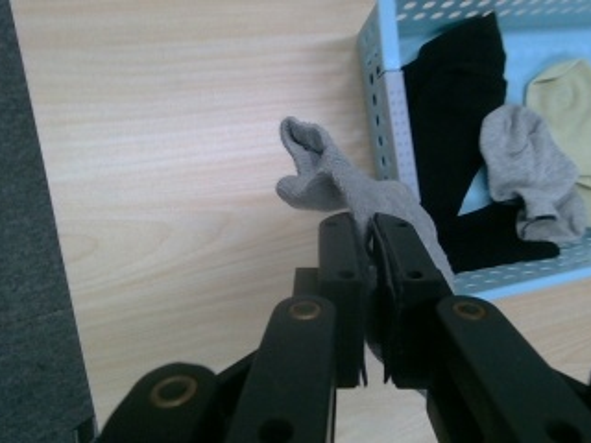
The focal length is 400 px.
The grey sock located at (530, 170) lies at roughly 0.33 meters from the camera.
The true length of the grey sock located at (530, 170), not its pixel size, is 0.12 meters.
